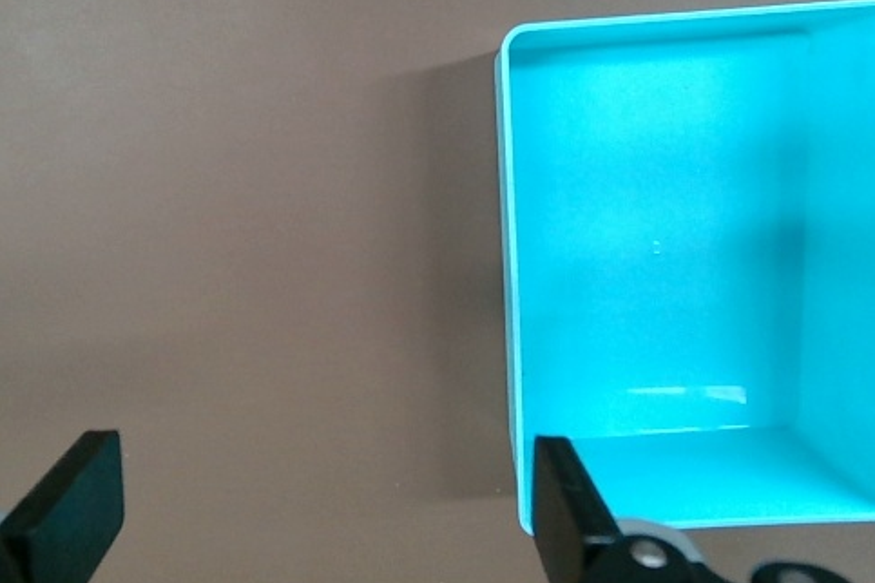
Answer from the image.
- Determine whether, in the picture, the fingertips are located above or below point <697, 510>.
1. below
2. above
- 2
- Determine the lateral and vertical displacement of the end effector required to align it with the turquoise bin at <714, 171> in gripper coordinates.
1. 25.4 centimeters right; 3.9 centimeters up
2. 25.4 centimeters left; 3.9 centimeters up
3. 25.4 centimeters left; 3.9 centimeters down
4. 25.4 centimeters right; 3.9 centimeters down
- 1
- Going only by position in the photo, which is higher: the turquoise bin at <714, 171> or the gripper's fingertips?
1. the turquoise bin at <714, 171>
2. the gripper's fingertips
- 1
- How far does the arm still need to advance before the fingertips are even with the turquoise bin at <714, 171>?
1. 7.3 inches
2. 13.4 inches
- 2
